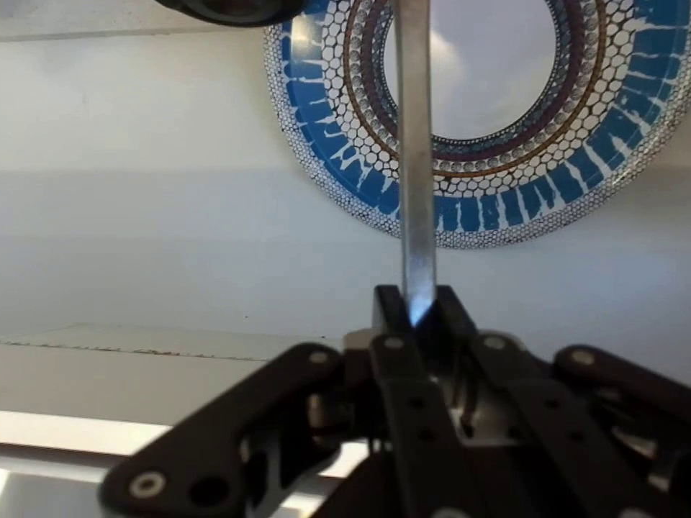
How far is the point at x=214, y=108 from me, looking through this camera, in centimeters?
The point at x=214, y=108 sits about 67.3 cm away.
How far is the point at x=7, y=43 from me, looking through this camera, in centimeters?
The point at x=7, y=43 sits about 71.5 cm away.
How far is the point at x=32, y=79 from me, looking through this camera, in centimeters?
The point at x=32, y=79 sits about 71.0 cm away.
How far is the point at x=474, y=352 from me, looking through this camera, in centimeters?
The point at x=474, y=352 sits about 12.6 cm away.
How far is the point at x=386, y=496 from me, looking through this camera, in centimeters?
The point at x=386, y=496 sits about 8.2 cm away.
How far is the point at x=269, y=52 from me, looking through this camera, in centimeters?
The point at x=269, y=52 sits about 58.1 cm away.
